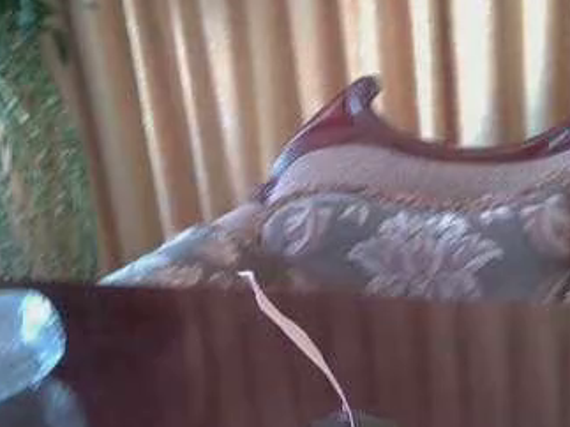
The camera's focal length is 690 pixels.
I'd like the distance from the camera to the spot at column 542, row 426. [meters] Leave out the unit.

0.32

Could you figure out which of the spot at column 486, row 0 and the spot at column 251, row 2 is farther away?

spot at column 251, row 2

How far do you reckon the spot at column 251, row 2 is from the spot at column 221, row 99 (meters)? Leave out the unit.

0.35

Camera distance of the spot at column 73, row 270 (meters)? Leave out the unit.

2.13

What depth would a depth sensor at the camera report for the spot at column 221, row 99 (meters)? Leave out the unit.

2.53

Which is at a greater distance from the camera, the spot at column 142, row 69 or the spot at column 339, row 249?

spot at column 142, row 69

Measure the spot at column 339, row 249 to the spot at column 486, row 0, straight line. [meters] Leave out the unit.

0.99

